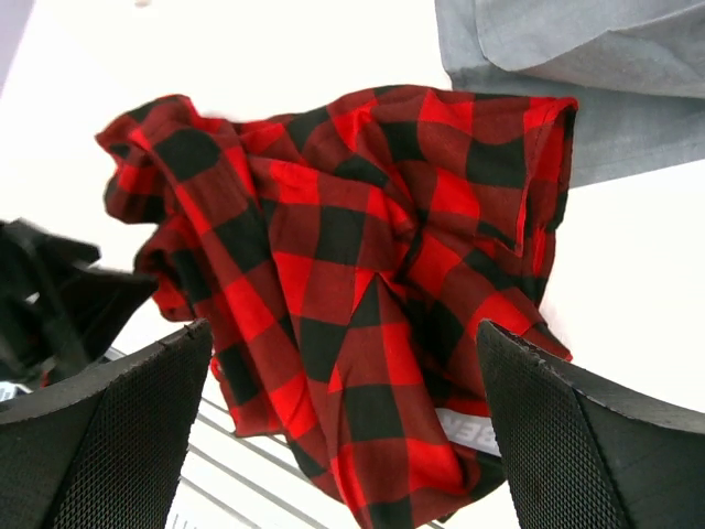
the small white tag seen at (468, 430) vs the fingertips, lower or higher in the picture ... lower
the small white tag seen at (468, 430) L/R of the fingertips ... right
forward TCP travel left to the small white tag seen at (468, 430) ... 0.6 inches
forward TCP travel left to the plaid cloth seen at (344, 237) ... 4.9 inches
